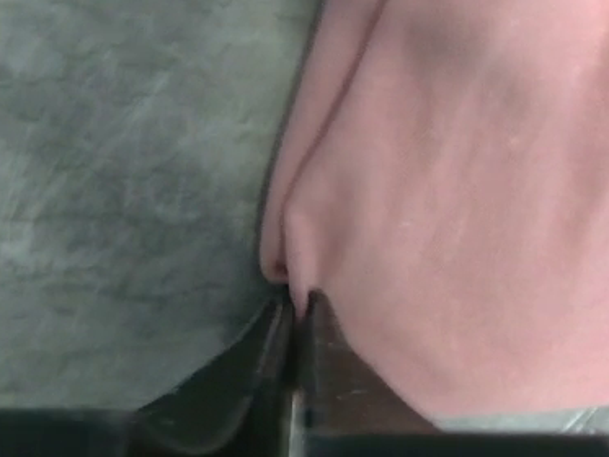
[request] How do the point at column 485, row 330 and the point at column 265, row 124 compare, which is closer to the camera?
[1] the point at column 265, row 124
[2] the point at column 485, row 330
[reply] 1
[request] Depth estimate for the point at column 381, row 131, please.
[1] 5.3in
[2] 10.7in
[3] 21.5in
[reply] 1
[request] Ranking the point at column 137, row 405 and the point at column 193, row 49 by distance from the camera, which comes out farther?
[1] the point at column 137, row 405
[2] the point at column 193, row 49
[reply] 1
[request] Depth reading at the point at column 582, row 129?
[1] 23.2in
[2] 11.9in
[3] 3.2in
[4] 6.1in
[reply] 4
[request] Tell me how far into the scene the point at column 457, row 224 sits, measured from the camera.
[1] 9.3in
[2] 6.0in
[reply] 2
[request] So how far is the point at column 265, row 124 from the point at column 457, row 224?
[1] 2.1in
[2] 1.1in
[reply] 1
[request] Taking depth into account, what's the distance between the point at column 582, row 129 and the point at column 193, row 49?
[1] 8.6in
[2] 5.7in
[3] 3.8in
[4] 2.5in
[reply] 3
